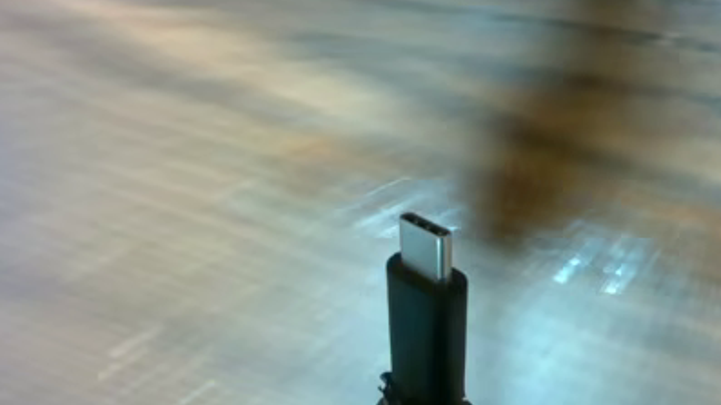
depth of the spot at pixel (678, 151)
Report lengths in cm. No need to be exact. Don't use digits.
Nine centimetres
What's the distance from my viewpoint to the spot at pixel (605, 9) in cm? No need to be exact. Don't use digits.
Eight centimetres
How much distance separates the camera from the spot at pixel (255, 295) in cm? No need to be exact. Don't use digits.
Thirteen centimetres
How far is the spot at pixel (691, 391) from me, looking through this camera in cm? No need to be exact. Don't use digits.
Ten centimetres
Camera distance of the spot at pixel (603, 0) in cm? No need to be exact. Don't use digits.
Eight centimetres
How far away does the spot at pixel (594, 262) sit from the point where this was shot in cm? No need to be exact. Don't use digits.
Ten centimetres
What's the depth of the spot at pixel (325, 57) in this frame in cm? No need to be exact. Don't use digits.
Ten centimetres
